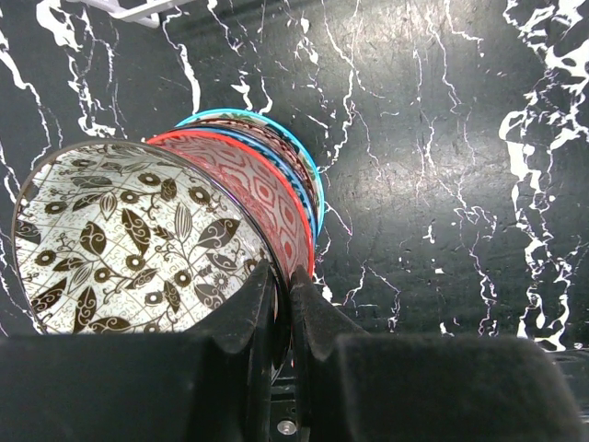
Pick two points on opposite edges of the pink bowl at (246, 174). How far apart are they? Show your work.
True size ≈ 8.1 cm
Opposite edges: (185, 129), (313, 253)
Size in the image = √((313 − 185)² + (253 − 129)²) = 178 px
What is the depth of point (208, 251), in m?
0.18
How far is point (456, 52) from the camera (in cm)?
24.3
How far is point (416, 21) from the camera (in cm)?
23.9
